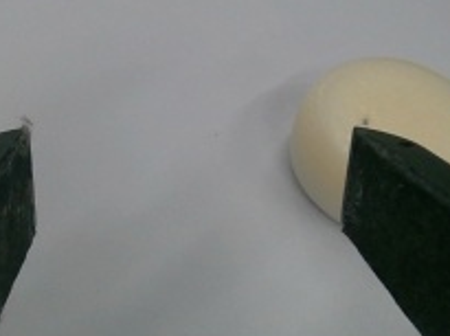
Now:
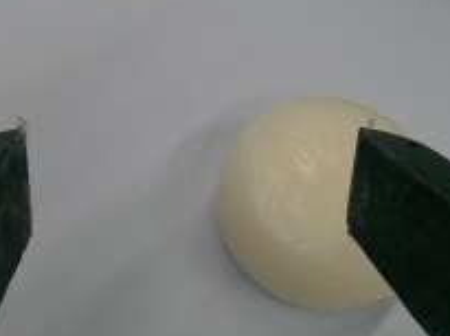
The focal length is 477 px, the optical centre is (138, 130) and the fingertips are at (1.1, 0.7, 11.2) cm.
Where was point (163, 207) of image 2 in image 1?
[241, 152]
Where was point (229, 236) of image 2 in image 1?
[301, 174]
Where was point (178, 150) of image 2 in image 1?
[252, 107]
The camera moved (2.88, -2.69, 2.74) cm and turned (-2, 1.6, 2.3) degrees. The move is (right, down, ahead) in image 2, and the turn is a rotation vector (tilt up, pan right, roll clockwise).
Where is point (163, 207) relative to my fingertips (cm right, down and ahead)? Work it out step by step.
Same point in image 1: (241, 152)
Lens distortion: small
Corrected for the turn = (241, 152) rotated by (2, -1.6, -2.3) degrees = (228, 131)
Disparity in y = 131 - 207 = -76 px
Pixels from centre = 131 - 130 = 1 px
Depth = (focal length * move down - pixels from centre * move ahead) / disparity = (477 * (-2.69) - 1 * 2.74) / (-76) = (-1283.13 - 2.74) / (-76) = -1285.87 / (-76) = 16.9 cm
Right of the camera = (x - centre x) * depth / focal length = (163 - 138) * 16.9 / 477 = 0.9 cm
Down from the camera = (y - centre y) * depth / focal length = (207 - 130) * 16.9 / 477 = 2.7 cm
Offset = (right, down, depth) - fingertips = (0.9, 2.7, 16.9) - (1.1, 0.7, 11.2) = (-0.2, 2.0, 5.7) cm
Between the fingers? no
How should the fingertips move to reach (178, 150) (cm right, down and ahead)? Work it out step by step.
Same point in image 1: (252, 107)
Lens distortion: small
Corrected for the turn = (252, 107) rotated by (2, -1.6, -2.3) degrees = (237, 86)
Disparity in y = 86 - 150 = -64 px
Pixels from centre = 86 - 130 = -44 px
Depth = (focal length * move down - pixels from centre * move ahead) / disparity = (477 * (-2.69) - (-44) * 2.74) / (-64) = (-1283.13 - (-120.56)) / (-64) = -1162.57 / (-64) = 18.2 cm
Right of the camera = (x - centre x) * depth / focal length = (178 - 138) * 18.2 / 477 = 1.5 cm
Down from the camera = (y - centre y) * depth / focal length = (150 - 130) * 18.2 / 477 = 0.8 cm
Offset = (right, down, depth) - fingertips = (1.5, 0.8, 18.2) - (1.1, 0.7, 11.2) = (0.4, 0.1, 7.0) cm
Between the fingers? no
